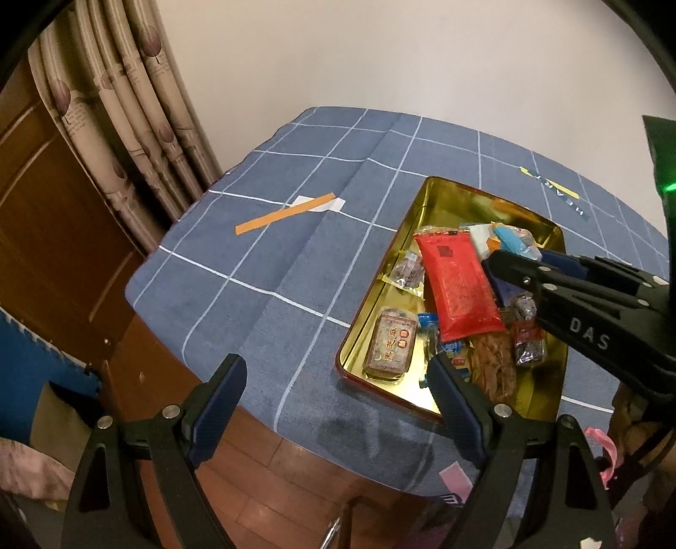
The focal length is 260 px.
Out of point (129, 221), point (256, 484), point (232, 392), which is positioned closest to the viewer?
point (232, 392)

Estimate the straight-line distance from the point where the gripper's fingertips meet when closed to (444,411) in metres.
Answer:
0.062

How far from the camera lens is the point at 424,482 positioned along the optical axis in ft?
0.507

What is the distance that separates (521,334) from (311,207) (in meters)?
0.276

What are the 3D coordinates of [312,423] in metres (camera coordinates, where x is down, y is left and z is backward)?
(0.111, 0.020, -0.191)

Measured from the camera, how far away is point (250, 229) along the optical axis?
31.5cm

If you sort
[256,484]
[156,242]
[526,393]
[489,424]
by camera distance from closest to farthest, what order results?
1. [489,424]
2. [526,393]
3. [256,484]
4. [156,242]

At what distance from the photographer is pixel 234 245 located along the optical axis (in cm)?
30.4

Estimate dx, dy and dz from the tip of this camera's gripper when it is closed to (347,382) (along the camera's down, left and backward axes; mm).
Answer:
(44, -9, -75)

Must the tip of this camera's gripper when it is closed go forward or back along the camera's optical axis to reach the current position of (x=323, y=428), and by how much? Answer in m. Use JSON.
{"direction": "forward", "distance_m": 0.057}

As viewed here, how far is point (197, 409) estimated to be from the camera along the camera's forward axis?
68 mm

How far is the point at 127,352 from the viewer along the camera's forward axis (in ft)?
2.655

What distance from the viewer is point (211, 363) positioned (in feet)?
0.739

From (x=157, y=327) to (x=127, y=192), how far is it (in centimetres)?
67.7

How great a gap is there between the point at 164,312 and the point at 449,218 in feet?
1.189

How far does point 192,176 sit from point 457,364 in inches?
39.88

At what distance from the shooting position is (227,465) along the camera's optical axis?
0.596 metres

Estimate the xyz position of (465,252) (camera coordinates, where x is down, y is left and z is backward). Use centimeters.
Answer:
(-3.3, -12.0, -22.1)

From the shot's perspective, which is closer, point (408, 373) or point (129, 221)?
point (408, 373)

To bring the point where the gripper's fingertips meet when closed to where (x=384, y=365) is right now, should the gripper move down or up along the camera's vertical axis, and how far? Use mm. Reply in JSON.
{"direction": "down", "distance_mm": 23}

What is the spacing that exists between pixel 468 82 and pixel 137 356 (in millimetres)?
1339

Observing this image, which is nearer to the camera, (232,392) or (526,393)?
(232,392)

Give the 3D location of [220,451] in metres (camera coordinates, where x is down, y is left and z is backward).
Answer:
(0.498, 0.352, -0.619)

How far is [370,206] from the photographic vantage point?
0.309m

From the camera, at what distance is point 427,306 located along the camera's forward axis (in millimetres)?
223

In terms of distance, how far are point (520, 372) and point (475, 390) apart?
158 millimetres

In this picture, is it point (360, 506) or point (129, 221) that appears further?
point (129, 221)
